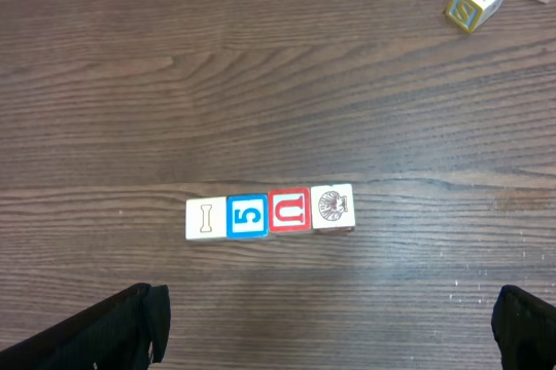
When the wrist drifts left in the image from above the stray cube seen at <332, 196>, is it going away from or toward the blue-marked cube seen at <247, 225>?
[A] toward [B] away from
A
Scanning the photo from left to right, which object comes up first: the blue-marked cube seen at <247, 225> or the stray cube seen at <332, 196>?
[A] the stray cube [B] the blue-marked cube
B
